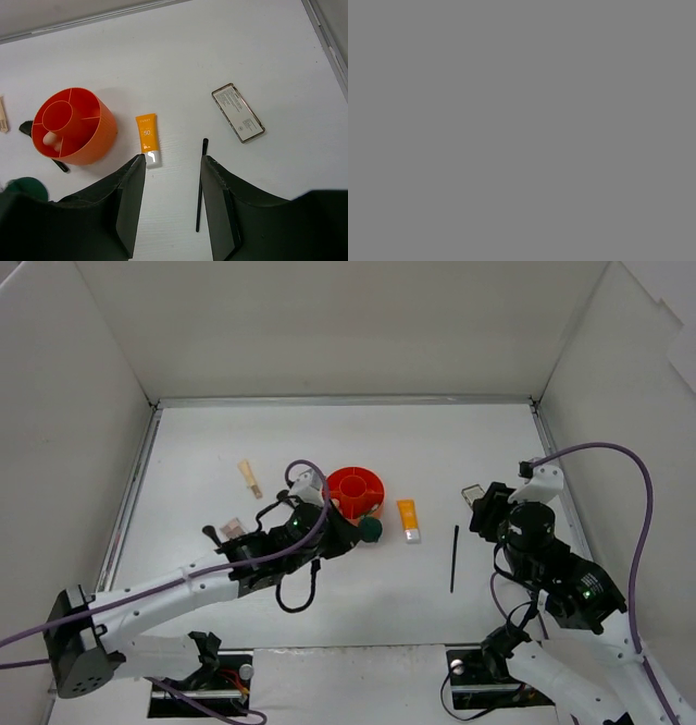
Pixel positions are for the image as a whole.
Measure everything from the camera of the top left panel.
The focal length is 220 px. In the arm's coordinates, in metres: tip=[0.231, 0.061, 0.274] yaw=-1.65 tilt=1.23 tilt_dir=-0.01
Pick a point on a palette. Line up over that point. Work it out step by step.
Palette: pixel (239, 113)
Where the gripper would land: (199, 192)
Gap right in the image ≈ 0.086 m
Gap up in the image ≈ 0.153 m
Image right, in the arm's axes = (cos(yaw), sin(yaw)) = (cos(-1.65), sin(-1.65)) = (-0.079, -0.997)
Image up, in the arm's axes = (-sin(yaw), cos(yaw)) = (0.997, -0.079)
Move = gap right * image right + gap up * image up = 0.086 * (-0.079, -0.997) + 0.153 * (0.997, -0.079) = (0.146, -0.098) m
Goal = tip + move = (0.231, 0.061) + (0.146, -0.098) = (0.377, -0.037) m
Length of the move = sqrt(0.146^2 + (-0.098)^2) = 0.176 m
Lined up before moving (within 0.02 m)? 0.176 >= 0.02, so no
